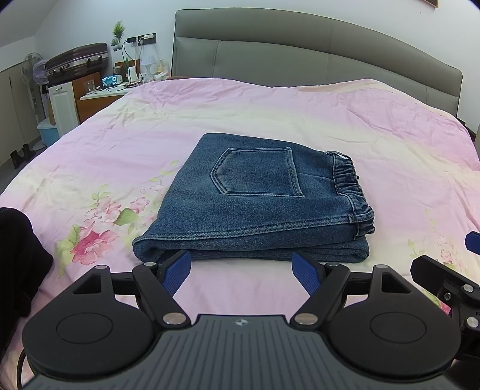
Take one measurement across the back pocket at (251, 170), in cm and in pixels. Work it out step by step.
Real span: about 14.5 cm
Edge pixels: (211, 170), (296, 172)
Apparent span = sqrt((296 - 211)^2 + (172 - 170)^2) = 85 px
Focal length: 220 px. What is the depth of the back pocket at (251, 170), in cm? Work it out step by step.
Depth = focal length * real span / apparent span = 220 * 14.5 / 85 = 37.5 cm
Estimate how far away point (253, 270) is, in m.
0.283
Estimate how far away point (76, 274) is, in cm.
22.9
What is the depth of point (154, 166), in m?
0.435
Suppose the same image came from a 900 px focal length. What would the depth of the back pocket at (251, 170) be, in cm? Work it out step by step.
Depth = focal length * real span / apparent span = 900 * 14.5 / 85 = 153.5 cm
